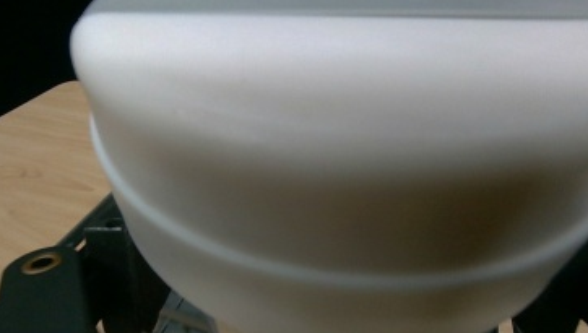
- what is distance between point (31, 147) and point (56, 150)
(in inches) Digits only.
= 1.4
- Quick one: depth of point (85, 158), in inches? Digits only.
= 15.6
- Ranking point (5, 203) and point (8, 125) by distance from the camera, which comes out farther?
= point (8, 125)
